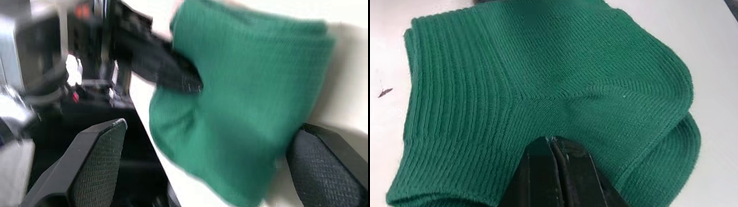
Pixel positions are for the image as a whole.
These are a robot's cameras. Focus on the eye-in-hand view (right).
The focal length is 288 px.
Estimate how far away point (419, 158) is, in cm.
8.9
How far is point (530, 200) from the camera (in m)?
0.062
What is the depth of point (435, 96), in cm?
10.3
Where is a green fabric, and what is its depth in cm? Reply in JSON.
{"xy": [545, 82], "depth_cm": 10.8}
